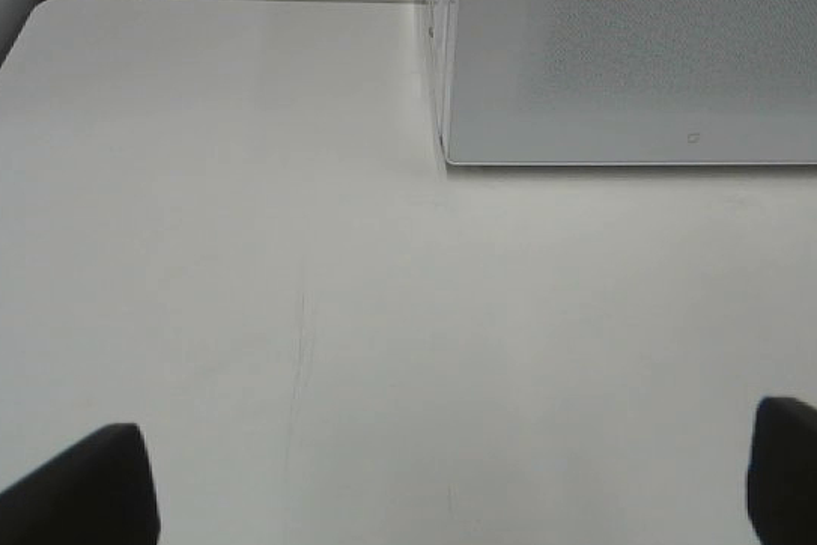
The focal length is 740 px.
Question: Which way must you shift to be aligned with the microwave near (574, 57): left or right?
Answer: right

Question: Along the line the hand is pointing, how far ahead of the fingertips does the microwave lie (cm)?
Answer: 38.5

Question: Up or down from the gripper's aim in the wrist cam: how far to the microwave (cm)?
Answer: up: 3.8

